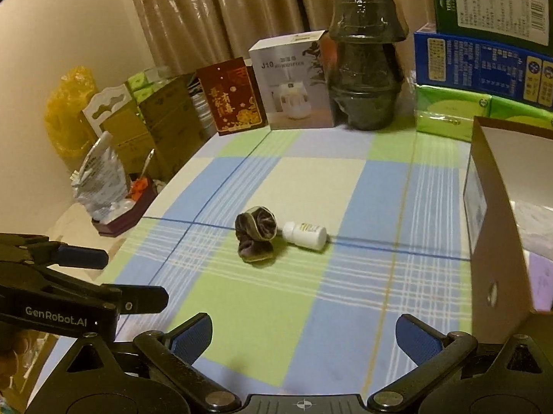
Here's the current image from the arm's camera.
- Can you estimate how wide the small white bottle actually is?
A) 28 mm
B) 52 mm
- A
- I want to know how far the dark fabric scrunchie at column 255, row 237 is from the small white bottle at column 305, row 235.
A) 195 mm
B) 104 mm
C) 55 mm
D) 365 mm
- C
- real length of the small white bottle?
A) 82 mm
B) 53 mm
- B
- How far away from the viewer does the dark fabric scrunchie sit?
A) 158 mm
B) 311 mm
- B
